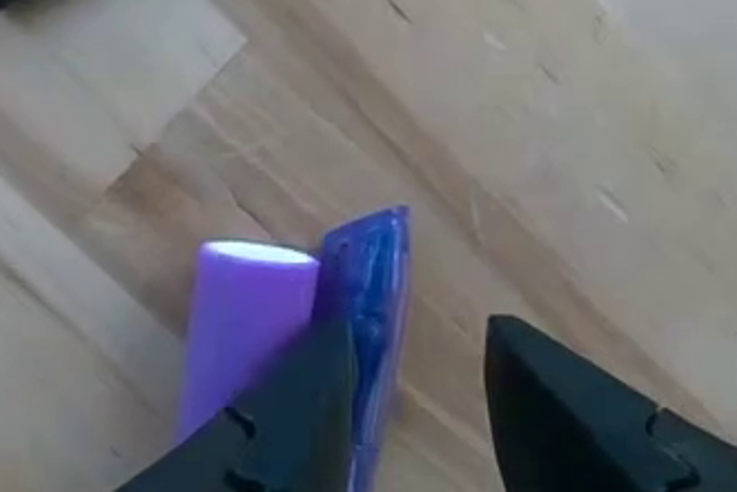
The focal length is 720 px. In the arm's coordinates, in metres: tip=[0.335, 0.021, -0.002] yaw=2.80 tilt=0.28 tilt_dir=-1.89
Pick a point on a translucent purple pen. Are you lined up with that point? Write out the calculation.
Translucent purple pen: pixel (372, 301)
Where the gripper would land: (421, 327)
Error right in the image ≈ -0.008 m
Error up in the image ≈ 0.007 m
Image right, in the arm's axes = (cos(yaw), sin(yaw)) = (cos(2.80), sin(2.80)) = (-0.942, 0.335)
Image up, in the arm's axes = (-sin(yaw), cos(yaw)) = (-0.335, -0.942)
Move = error right × image right + error up × image up = -0.008 × (-0.942, 0.335) + 0.007 × (-0.335, -0.942) = (0.005, -0.009) m
Goal = tip + move = (0.335, 0.021) + (0.005, -0.009) = (0.340, 0.012) m
Length of the move = √(0.005² + (-0.009)²) = 0.010 m
Lined up (within 0.02 m)? 0.010 < 0.02, so yes
